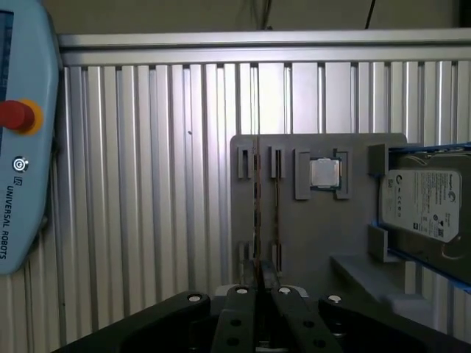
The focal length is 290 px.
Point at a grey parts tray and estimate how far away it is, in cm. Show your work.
Pixel: (322, 224)
Edge pixels: (232, 214), (377, 214)
Size in pixels = 377 − 232 = 145 px
Real size ≈ 17.0 cm
Depth = focal length × real size / size in pixels = 290 × 17.0 / 145 = 34.0 cm
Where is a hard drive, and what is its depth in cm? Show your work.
Pixel: (425, 187)
Edge pixels: (425, 148), (425, 264)
Size in pixels = 264 − 148 = 116 px
Real size ≈ 10.4 cm
Depth = focal length × real size / size in pixels = 290 × 10.4 / 116 = 26.0 cm
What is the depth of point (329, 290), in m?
0.344
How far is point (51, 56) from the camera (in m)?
0.298
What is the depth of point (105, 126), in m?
0.340
